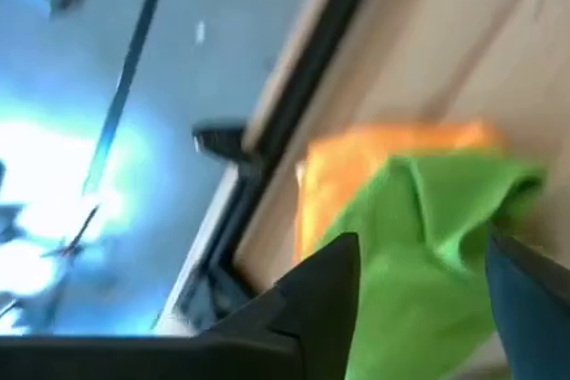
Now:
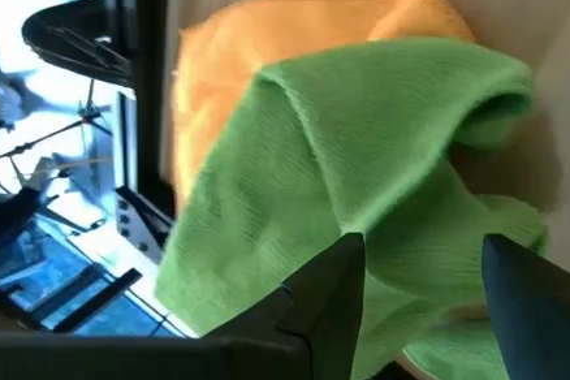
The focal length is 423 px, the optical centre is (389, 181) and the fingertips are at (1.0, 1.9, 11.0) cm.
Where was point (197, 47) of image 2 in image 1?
[328, 149]
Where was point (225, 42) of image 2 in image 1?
[353, 146]
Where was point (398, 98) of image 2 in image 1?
[471, 177]
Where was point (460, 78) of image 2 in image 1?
[506, 168]
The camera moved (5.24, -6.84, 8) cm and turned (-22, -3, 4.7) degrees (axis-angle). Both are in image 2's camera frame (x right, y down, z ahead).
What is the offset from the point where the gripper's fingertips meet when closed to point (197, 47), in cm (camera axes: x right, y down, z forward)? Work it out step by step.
Match in image 1: (328, 149)
Lens distortion: small
Without the rotation = (328, 149) rotated by (22, 3, -4.7) degrees = (335, -22)
Shift in x = 335 − 197 = 138 px
Pixels from centre = 335 − 389 = -54 px
Depth = (focal length × move right − pixels from centre × move ahead) ÷ shift = (423 × 5.24 − (-54) × 8) ÷ 138 = (2216.52 − (-432)) ÷ 138 = 2648.52 ÷ 138 = 19.2 cm
Right of the camera = (x − centre x) × depth ÷ focal length = (197 − 389) × 19.2 ÷ 423 = -8.7 cm
Down from the camera = (y − centre y) × depth ÷ focal length = (47 − 181) × 19.2 ÷ 423 = -6.1 cm
From the fingertips = (right, down, depth) − fingertips = (-8.7, -6.1, 19.2) − (1.0, 1.9, 11.0) = (-9.7, -8.0, 8.2) cm
Between the fingers? no
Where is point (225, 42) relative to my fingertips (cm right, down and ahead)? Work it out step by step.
Match in image 1: (353, 146)
Lens distortion: small
Without the rotation = (353, 146) rotated by (22, 3, -4.7) degrees = (362, -29)
Shift in x = 362 − 225 = 137 px
Pixels from centre = 362 − 389 = -27 px
Depth = (focal length × move right − pixels from centre × move ahead) ÷ shift = (423 × 5.24 − (-27) × 8) ÷ 137 = (2216.52 − (-216)) ÷ 137 = 2432.52 ÷ 137 = 17.8 cm
Right of the camera = (x − centre x) × depth ÷ focal length = (225 − 389) × 17.8 ÷ 423 = -6.9 cm
Down from the camera = (y − centre y) × depth ÷ focal length = (42 − 181) × 17.8 ÷ 423 = -5.8 cm
From the fingertips = (right, down, depth) − fingertips = (-6.9, -5.8, 17.8) − (1.0, 1.9, 11.0) = (-7.9, -7.7, 6.8) cm
Between the fingers? no
